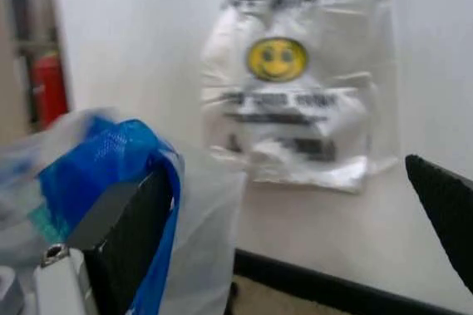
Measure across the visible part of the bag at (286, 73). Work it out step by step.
True size ≈ 34.7 cm
Edge pixels: (202, 73), (394, 73)
Apparent size = 394 − 202 = 192 px
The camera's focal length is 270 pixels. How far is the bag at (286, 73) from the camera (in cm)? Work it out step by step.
Depth = focal length × true size ÷ apparent size = 270 × 34.7 ÷ 192 = 48.8 cm
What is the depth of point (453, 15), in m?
0.38
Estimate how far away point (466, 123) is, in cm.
38.8
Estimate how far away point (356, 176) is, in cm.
46.8
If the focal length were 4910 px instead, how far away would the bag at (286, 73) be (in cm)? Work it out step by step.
Depth = focal length × true size ÷ apparent size = 4910 × 34.7 ÷ 192 = 887.4 cm
